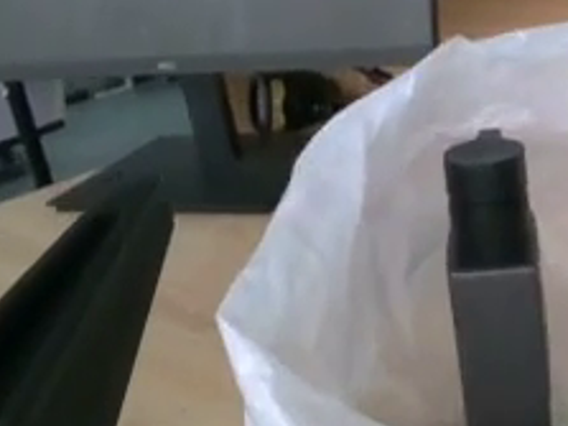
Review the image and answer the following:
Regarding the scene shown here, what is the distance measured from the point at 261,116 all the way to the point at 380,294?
1.936ft

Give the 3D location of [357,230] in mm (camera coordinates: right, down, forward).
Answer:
(27, 7, 299)

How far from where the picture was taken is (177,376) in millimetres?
512

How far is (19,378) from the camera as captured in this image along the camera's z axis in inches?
3.64

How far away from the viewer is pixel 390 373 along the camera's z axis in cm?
33.1

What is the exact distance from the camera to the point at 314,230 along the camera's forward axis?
283 mm

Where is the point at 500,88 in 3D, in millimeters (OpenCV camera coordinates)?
(90, -52, 338)

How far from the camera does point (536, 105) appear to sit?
1.135 ft

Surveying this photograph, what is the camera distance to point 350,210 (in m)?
0.30

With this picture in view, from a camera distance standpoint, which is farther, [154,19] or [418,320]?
[154,19]

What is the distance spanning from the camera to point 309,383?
0.27 meters

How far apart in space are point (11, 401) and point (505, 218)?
241 millimetres

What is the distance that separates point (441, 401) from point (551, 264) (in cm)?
9.8

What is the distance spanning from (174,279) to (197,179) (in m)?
0.18

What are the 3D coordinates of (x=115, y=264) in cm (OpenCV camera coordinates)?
(-2.0, 0.6, 10.7)

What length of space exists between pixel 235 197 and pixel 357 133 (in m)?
0.45

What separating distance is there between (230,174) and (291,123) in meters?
0.12

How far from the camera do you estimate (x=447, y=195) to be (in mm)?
311

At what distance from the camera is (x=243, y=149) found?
87.1cm
